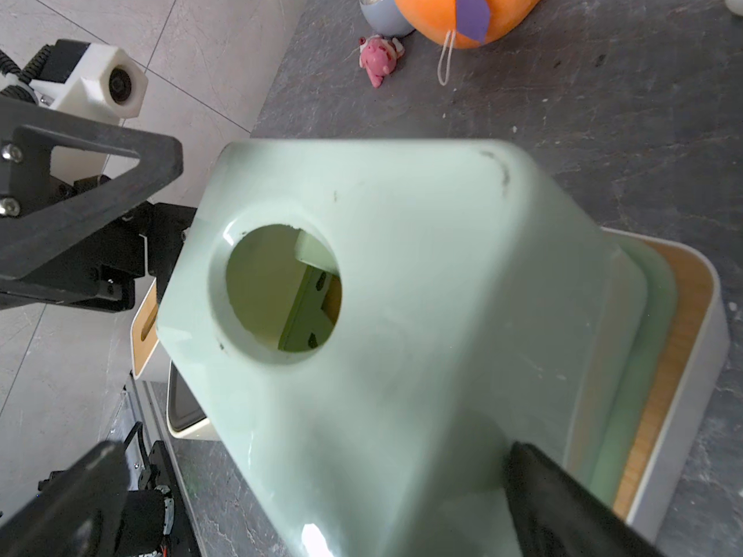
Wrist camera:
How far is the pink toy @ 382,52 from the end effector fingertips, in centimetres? 40.3 cm
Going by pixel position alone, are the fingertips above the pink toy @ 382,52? no
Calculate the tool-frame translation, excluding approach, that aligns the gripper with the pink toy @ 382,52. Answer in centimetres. 6.1 cm to the right, 6.7 cm up
